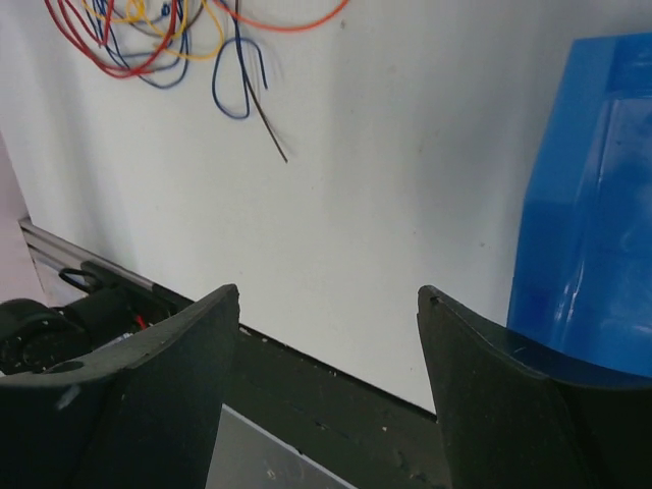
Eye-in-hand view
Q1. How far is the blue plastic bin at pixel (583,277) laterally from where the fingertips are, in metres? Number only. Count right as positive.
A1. +0.121

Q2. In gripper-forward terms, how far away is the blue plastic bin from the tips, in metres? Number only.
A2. 0.026

